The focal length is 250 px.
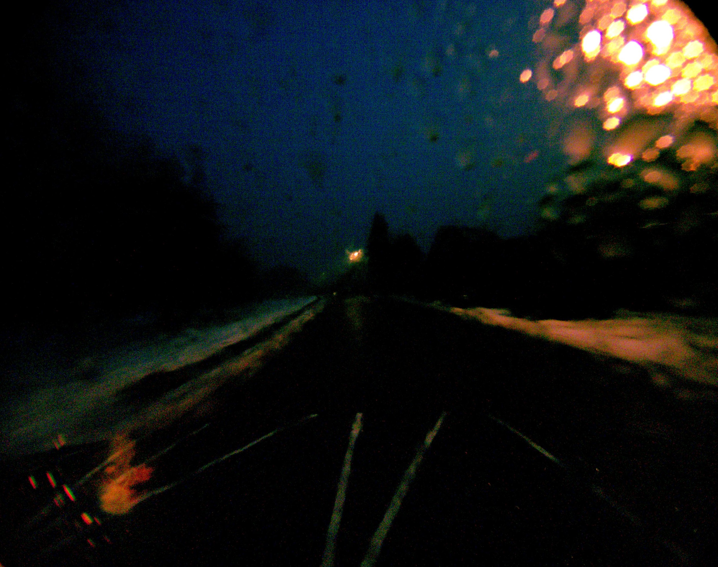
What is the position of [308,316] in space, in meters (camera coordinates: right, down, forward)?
(-2.68, 1.51, 12.88)

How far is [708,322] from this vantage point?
8231 mm

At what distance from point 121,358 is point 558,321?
49.6 ft

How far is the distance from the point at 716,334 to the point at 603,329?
91.8 inches

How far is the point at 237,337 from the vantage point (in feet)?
26.0

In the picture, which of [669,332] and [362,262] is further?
[362,262]

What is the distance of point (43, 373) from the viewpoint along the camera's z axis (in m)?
6.64

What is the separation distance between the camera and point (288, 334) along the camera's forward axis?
8.31m

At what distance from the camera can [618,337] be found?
271 inches

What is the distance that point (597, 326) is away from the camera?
868 cm

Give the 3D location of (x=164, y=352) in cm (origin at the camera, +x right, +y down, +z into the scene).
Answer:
(-529, 179, 682)

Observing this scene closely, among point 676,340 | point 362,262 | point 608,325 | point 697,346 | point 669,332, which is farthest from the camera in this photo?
point 362,262

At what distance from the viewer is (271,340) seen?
780cm

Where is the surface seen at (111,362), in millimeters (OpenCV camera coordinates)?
(-6520, 1988, 6600)

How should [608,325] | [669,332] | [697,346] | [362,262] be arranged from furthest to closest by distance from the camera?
1. [362,262]
2. [608,325]
3. [669,332]
4. [697,346]

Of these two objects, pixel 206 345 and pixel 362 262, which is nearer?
pixel 206 345

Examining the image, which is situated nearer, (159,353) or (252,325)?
(159,353)

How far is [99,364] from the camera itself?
658cm

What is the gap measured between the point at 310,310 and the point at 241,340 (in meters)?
8.27

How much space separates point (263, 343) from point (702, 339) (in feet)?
39.9

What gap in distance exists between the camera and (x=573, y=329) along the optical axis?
8.32 meters

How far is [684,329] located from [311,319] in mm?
13097

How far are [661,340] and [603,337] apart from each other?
1.28 metres
